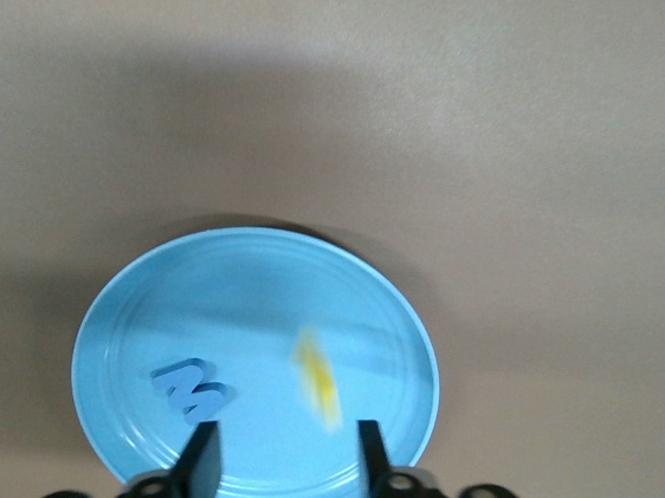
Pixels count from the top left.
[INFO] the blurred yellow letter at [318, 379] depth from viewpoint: 10 inches.
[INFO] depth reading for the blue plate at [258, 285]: 10 inches.
